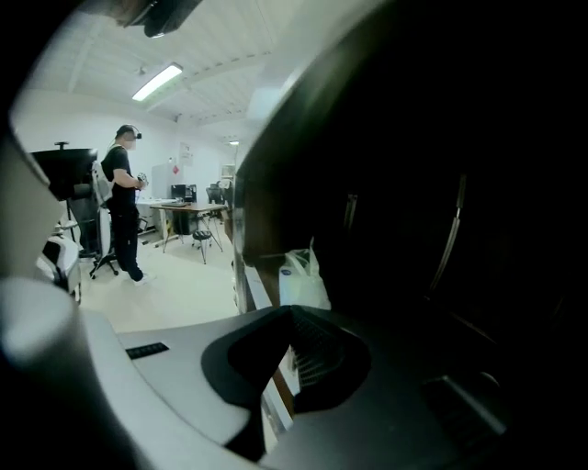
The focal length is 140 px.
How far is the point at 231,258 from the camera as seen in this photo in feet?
6.32

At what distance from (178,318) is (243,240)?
1.19 metres

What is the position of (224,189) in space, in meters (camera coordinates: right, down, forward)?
(-1.657, -1.088, 3.079)

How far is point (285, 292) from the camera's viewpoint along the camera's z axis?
250 millimetres

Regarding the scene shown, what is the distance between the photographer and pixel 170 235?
2.23 m

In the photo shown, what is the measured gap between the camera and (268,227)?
40.4 centimetres

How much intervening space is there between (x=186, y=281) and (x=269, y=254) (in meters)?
1.52

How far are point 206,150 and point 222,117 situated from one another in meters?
1.00

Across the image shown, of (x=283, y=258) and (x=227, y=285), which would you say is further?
(x=227, y=285)

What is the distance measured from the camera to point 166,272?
1.36m

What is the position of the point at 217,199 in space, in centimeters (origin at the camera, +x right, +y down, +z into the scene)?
(-189.5, -87.1, 316.9)

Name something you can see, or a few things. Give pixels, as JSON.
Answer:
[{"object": "white bag", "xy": [300, 280]}]

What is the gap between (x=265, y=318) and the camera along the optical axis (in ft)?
0.27

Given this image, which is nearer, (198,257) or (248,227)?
(248,227)

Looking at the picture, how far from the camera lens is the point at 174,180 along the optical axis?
2455 mm

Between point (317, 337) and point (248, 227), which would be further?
point (248, 227)

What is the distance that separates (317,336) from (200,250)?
8.200 feet

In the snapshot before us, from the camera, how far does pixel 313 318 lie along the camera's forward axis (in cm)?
8.7
